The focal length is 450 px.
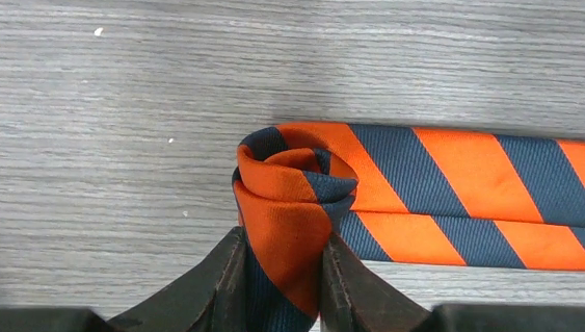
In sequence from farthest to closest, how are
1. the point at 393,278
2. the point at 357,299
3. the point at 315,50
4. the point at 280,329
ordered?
the point at 393,278
the point at 315,50
the point at 280,329
the point at 357,299

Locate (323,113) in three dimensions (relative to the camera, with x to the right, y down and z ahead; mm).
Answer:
(12, -20, 173)

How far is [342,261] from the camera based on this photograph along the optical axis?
11.1 cm

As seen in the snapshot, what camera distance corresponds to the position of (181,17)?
0.528 ft

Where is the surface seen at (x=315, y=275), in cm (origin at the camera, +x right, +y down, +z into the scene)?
(0.6, 3.1, 12.5)

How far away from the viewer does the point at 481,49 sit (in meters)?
0.17

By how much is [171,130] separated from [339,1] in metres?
0.08

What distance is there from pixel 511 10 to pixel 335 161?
0.09 meters

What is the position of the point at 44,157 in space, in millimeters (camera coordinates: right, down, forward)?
(-96, -3, 172)

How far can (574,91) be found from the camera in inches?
6.87

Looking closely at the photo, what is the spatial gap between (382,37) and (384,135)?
3.6 cm

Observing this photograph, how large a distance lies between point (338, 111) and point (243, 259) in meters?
0.07

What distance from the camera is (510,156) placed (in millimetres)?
176

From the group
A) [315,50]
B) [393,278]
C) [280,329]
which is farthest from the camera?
[393,278]

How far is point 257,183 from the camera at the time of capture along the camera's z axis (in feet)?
0.40

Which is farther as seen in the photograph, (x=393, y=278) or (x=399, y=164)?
(x=393, y=278)

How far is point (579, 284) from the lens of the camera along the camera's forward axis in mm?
200

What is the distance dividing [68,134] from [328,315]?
126 mm

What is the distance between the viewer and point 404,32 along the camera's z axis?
0.17 metres

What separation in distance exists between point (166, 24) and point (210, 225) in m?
0.08

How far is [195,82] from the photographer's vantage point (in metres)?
0.17
